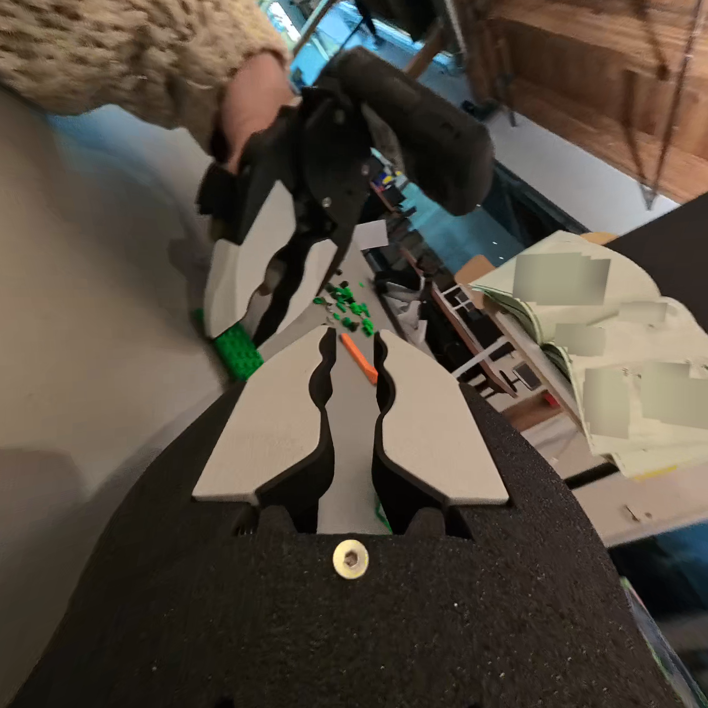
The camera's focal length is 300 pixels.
Depth estimate for the point at (605, 30), please. Answer in m.
Answer:
roughly 2.7 m
What's the z-distance of the point at (496, 178) from the camera, in m?
Answer:
roughly 4.5 m
The point at (547, 96) — depth, in m?
Answer:
roughly 4.2 m
How far does the camera sit from the point at (648, 170), in m?
Answer:
roughly 3.3 m
i need the depth for the point at (699, 262)
Answer in m.
Answer:
roughly 0.4 m
